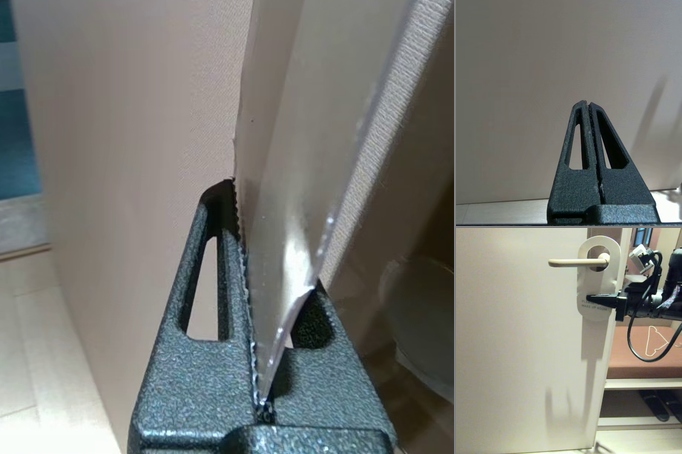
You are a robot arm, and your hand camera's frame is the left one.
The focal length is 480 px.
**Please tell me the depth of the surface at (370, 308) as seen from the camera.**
Approximately 15.0 centimeters.

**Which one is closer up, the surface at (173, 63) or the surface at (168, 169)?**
Looks like the surface at (173, 63).

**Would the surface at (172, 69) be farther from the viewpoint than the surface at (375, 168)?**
yes

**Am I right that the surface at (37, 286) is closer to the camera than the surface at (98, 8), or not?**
no

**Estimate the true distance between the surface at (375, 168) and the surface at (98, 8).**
I get 31.0 centimeters.

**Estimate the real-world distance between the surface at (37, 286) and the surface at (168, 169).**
About 98.9 centimeters.

